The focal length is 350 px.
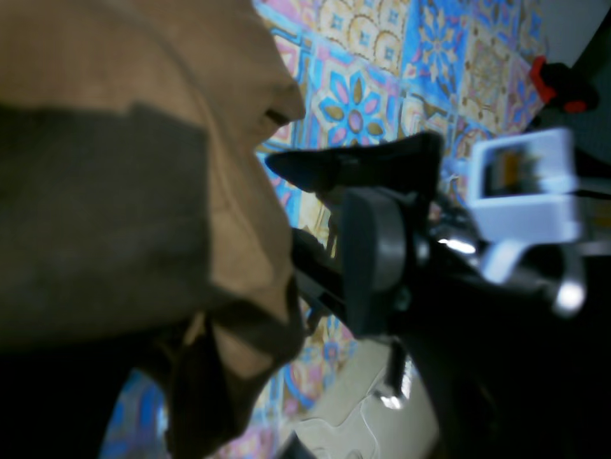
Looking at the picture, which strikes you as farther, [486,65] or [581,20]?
[581,20]

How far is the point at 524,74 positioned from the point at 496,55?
6.5cm

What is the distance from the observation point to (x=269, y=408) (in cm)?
25.5

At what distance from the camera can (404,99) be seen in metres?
0.290

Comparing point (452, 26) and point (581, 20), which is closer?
point (452, 26)

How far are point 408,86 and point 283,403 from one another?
0.888ft

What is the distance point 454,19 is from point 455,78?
4.9 centimetres

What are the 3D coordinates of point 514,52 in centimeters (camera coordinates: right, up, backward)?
(22.4, 19.0, -38.8)

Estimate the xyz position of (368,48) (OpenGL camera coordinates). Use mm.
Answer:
(46, 134, -261)

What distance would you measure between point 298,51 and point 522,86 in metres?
0.315

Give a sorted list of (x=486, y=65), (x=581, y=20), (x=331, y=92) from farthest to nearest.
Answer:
(x=581, y=20) → (x=486, y=65) → (x=331, y=92)

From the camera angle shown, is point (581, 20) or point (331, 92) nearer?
point (331, 92)

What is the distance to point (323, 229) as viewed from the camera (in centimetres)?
26.5

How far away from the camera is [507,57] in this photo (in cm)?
38.1

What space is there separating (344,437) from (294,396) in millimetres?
73

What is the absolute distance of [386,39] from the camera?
27.0 cm

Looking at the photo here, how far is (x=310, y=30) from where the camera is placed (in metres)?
0.230

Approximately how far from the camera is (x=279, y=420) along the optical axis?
0.854 ft

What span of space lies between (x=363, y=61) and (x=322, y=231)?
0.129 meters

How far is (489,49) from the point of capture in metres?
0.357

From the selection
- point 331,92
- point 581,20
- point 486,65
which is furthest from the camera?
point 581,20

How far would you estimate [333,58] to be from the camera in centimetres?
24.3

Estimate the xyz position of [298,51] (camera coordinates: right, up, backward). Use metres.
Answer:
(-0.005, 0.115, -0.225)
